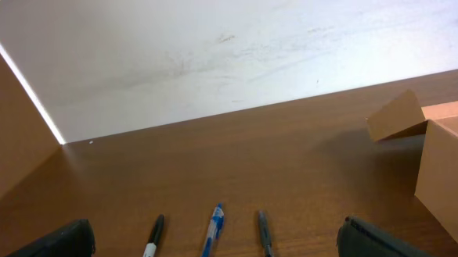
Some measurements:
- Right or left: which way to slide the gripper toward the black marker seen at (149, 255)?
- left
- Looking at the wrist feed, should the fingers be moved up or down to point at the black marker seen at (149, 255)?
- down
- Please estimate the fingertips' distance from the dark grey pen seen at (261, 219).
- around 232 millimetres
